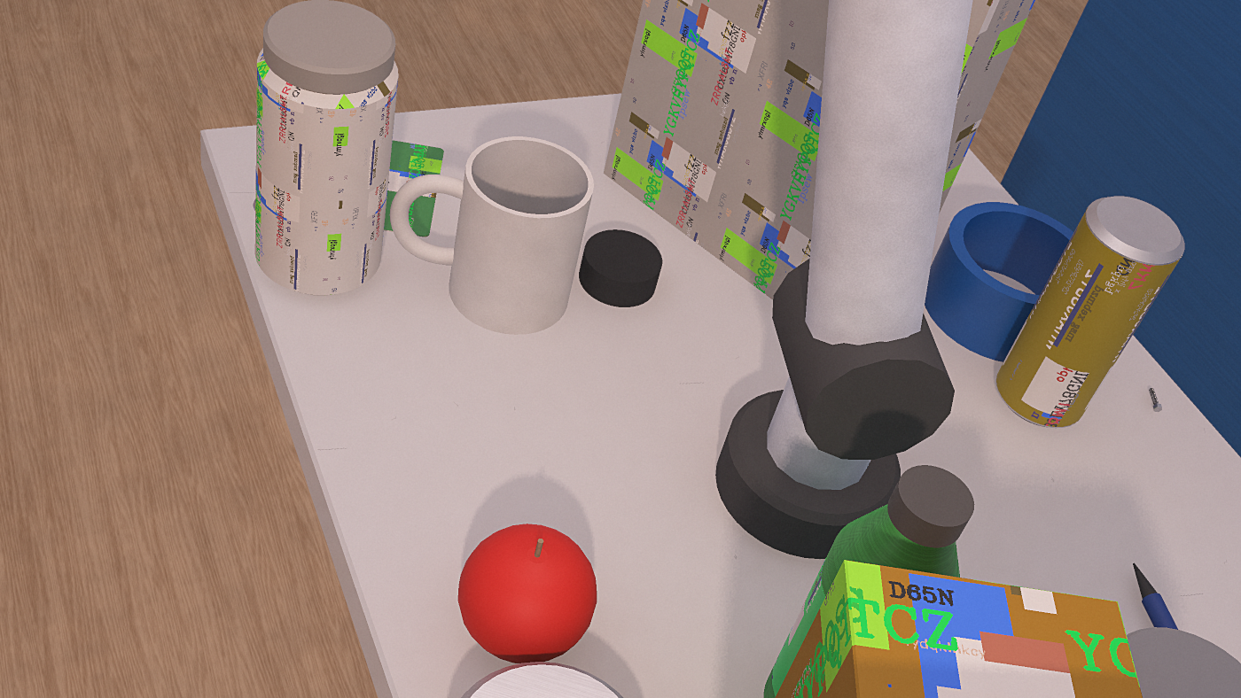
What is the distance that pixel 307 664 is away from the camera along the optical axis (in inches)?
50.79

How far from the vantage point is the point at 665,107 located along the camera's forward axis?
32.56 inches

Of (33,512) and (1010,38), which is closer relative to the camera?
(1010,38)

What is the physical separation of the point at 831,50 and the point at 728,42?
252 millimetres

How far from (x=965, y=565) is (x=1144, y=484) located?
0.456 ft

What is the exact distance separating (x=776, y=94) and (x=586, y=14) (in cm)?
147.4

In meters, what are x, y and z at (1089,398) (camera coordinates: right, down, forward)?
(0.264, 0.028, 0.786)

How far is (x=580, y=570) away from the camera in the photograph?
60.4 cm

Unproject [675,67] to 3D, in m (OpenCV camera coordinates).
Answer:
(0.031, -0.162, 0.808)

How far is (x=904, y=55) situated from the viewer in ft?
1.661

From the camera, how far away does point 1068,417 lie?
0.791m

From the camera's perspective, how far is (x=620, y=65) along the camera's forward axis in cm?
209.6

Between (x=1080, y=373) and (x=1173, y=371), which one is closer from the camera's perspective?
(x=1080, y=373)

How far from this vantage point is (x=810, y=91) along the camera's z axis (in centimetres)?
74.7

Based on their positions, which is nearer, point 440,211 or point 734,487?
point 734,487

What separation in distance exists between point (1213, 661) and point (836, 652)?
0.528 feet

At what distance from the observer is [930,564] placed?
538 mm

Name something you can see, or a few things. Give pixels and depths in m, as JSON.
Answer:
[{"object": "cap", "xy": [620, 268], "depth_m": 0.798}]
